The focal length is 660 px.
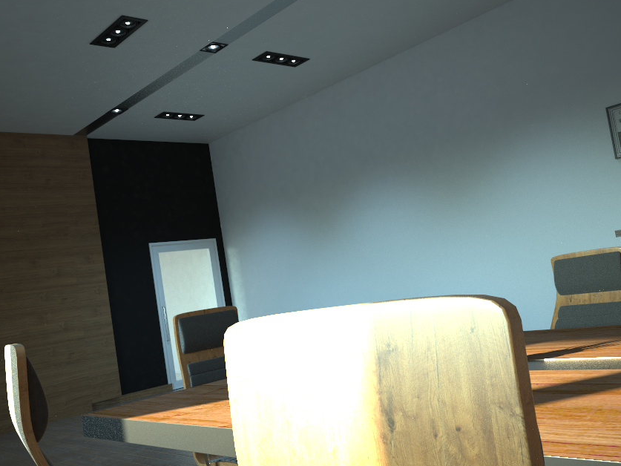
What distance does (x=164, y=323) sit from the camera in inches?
375

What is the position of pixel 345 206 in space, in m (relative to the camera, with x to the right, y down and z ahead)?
(0.45, -0.34, 8.56)

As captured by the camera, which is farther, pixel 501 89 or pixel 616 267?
pixel 501 89

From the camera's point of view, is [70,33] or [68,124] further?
[68,124]

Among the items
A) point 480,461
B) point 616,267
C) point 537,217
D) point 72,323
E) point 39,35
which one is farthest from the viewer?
point 72,323

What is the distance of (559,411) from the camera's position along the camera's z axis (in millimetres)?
1450

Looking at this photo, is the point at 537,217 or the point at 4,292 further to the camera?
the point at 4,292

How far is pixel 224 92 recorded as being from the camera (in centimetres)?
818

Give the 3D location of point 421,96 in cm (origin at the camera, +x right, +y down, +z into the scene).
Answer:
(127, -157, 762)

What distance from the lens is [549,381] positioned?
71.2 inches

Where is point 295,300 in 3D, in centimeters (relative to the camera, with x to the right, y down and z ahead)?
(-21, 96, 934)

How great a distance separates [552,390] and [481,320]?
1.26 m

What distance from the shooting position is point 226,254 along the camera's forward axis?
1045 cm

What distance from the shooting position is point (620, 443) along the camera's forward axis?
1.16 m

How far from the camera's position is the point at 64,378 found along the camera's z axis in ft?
27.2

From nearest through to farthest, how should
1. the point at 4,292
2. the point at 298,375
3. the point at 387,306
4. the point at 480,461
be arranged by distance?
1. the point at 480,461
2. the point at 387,306
3. the point at 298,375
4. the point at 4,292

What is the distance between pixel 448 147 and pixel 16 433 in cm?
595

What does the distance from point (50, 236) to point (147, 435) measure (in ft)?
22.9

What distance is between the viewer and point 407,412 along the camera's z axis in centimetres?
61

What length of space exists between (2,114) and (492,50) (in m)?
5.58

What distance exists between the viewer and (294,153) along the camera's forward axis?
920 cm

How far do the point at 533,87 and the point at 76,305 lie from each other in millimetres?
6130

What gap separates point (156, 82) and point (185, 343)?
484 cm
